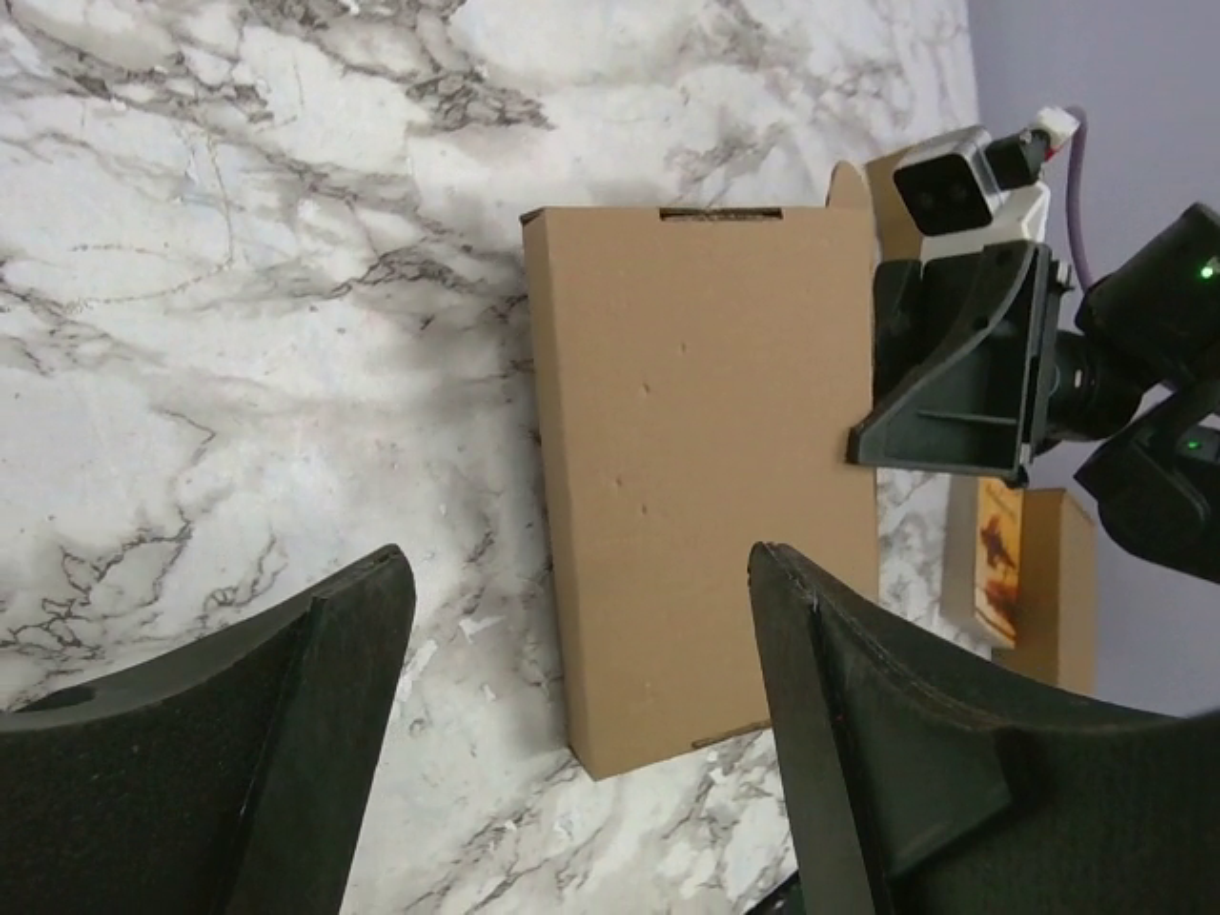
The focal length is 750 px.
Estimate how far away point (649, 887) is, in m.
0.324
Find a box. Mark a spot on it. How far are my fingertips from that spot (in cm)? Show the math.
Where the fingertips would meet: pixel (580, 560), depth ≈ 14.9 cm
Box: pixel (706, 334), depth ≈ 26.2 cm
Forward = object depth − fingertip depth = 26.2 − 14.9 = 11.3 cm
Right of the fingertips ≈ 3.8 cm
Down from the fingertips ≈ -6.5 cm
Distance = √(forward² + right² + down²) = √(11.3² + 3.8² + (-6.5)²) = 13.6 cm
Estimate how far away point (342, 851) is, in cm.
11.0
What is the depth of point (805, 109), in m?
0.473
